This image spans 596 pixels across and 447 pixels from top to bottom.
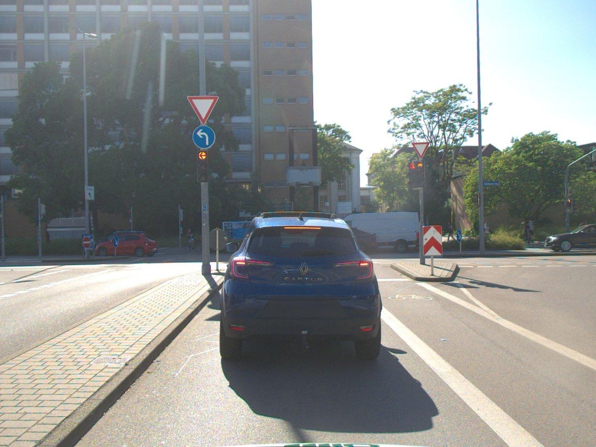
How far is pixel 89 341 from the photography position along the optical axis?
23.2ft

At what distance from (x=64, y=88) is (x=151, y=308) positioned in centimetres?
4803

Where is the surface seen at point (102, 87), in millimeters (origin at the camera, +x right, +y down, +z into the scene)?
(-17544, -11622, 53968)

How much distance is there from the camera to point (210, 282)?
13.8 meters

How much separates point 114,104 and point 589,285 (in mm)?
44802

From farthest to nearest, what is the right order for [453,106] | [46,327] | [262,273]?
[453,106]
[46,327]
[262,273]

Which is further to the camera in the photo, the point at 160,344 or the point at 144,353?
the point at 160,344

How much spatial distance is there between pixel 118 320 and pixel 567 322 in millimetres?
6734

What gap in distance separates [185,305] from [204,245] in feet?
114

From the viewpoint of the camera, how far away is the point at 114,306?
9943 millimetres

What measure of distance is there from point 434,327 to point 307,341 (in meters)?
3.25

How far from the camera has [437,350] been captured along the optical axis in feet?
24.0

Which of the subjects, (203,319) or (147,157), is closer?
(203,319)

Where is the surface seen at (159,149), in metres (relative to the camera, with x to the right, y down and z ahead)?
(-12.02, -6.17, 52.32)

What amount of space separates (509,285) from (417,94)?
60340mm

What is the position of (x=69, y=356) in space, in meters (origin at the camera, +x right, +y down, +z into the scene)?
(-2.42, 1.34, 6.38)

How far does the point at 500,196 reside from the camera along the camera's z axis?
49.7m

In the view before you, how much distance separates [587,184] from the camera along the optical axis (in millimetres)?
49953

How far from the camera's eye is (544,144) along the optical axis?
4510 centimetres

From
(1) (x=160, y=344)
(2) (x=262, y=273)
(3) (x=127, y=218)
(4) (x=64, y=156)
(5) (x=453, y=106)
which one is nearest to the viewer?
(2) (x=262, y=273)

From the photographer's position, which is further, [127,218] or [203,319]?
[127,218]

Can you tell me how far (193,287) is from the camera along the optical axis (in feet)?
42.2

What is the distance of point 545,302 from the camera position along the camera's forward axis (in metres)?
11.4
